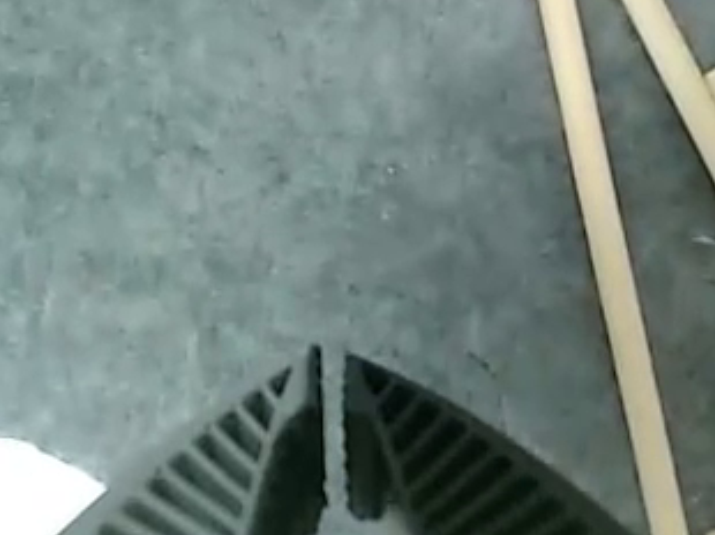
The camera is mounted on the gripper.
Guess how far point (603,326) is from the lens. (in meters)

About 0.173 metres.

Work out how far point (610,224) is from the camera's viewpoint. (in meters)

About 0.169 metres.

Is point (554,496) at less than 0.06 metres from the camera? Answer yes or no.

No.

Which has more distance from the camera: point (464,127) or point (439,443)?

Point (464,127).

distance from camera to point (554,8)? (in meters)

About 0.167 metres.

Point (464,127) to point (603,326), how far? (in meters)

About 0.040 metres.

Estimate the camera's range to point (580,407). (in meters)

About 0.173 metres.

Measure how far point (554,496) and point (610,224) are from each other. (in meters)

About 0.076 metres.

